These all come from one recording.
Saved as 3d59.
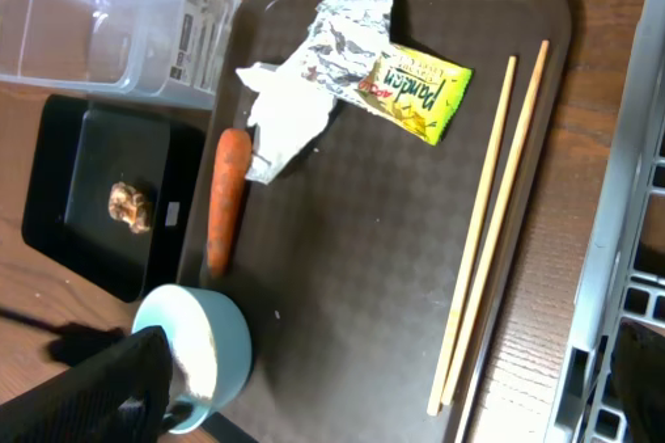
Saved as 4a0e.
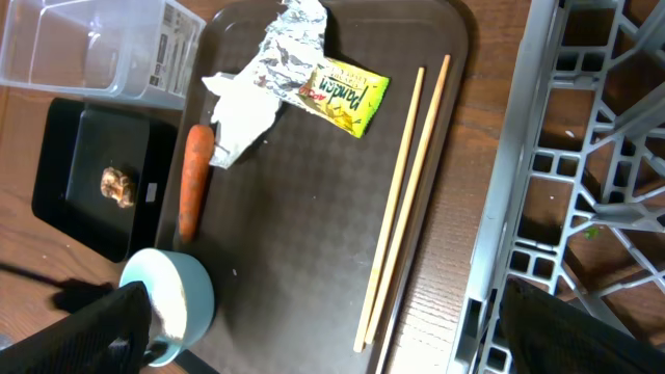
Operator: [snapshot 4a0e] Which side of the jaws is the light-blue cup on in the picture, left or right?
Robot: left
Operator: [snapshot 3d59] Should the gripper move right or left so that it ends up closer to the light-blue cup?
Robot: left
